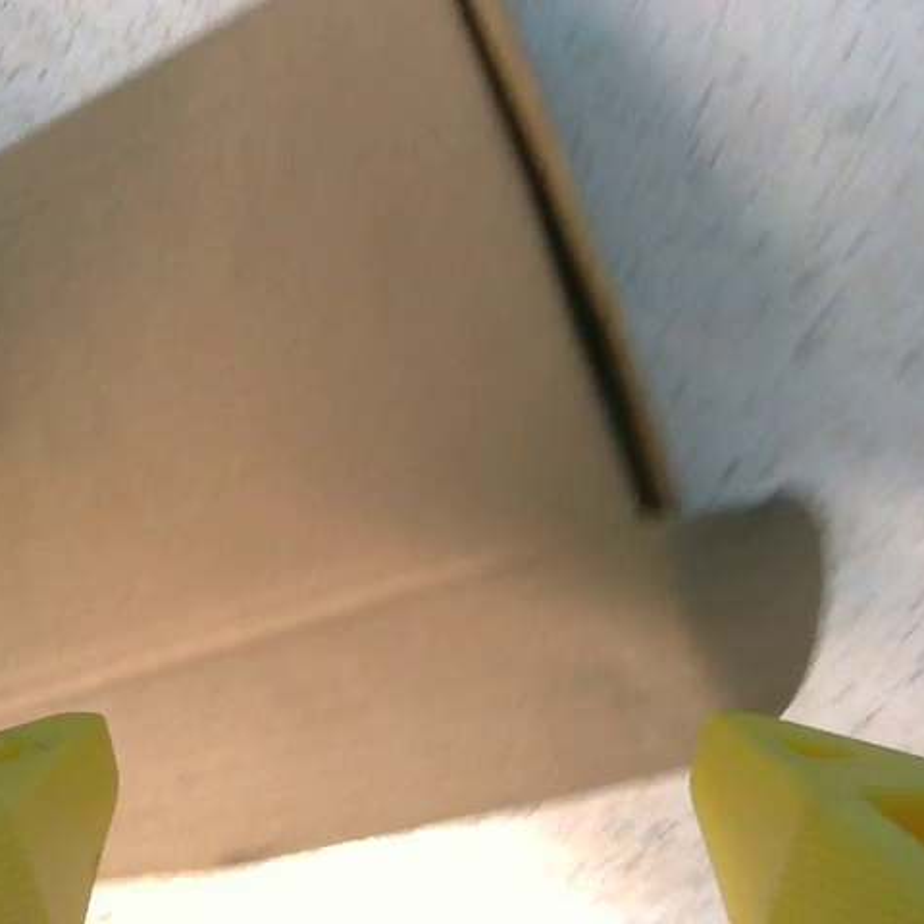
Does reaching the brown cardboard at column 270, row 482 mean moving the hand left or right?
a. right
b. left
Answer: b
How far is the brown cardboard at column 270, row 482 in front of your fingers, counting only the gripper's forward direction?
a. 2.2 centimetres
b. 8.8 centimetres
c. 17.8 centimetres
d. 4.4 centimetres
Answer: b
